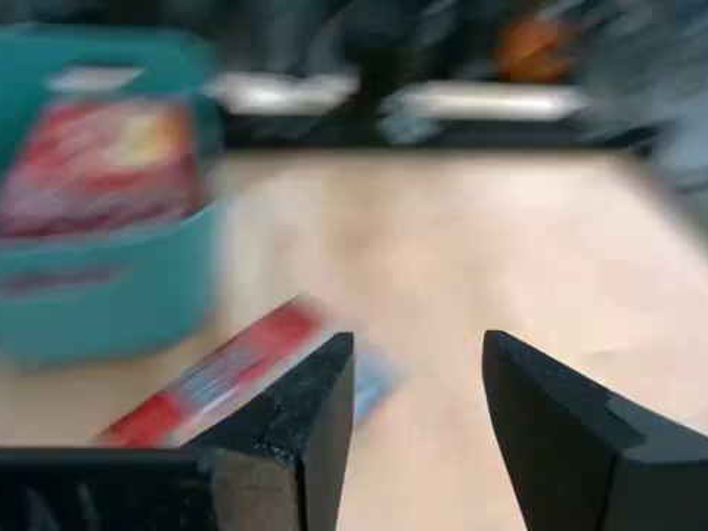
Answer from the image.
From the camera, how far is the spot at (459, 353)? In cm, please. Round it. Roughly 36 cm.
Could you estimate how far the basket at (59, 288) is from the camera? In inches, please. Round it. Roughly 10 in.
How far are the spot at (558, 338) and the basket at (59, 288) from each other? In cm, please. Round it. Roughly 35 cm.
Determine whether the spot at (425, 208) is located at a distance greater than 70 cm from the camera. No.
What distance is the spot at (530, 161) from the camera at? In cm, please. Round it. Roughly 59 cm.
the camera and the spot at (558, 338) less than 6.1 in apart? No.
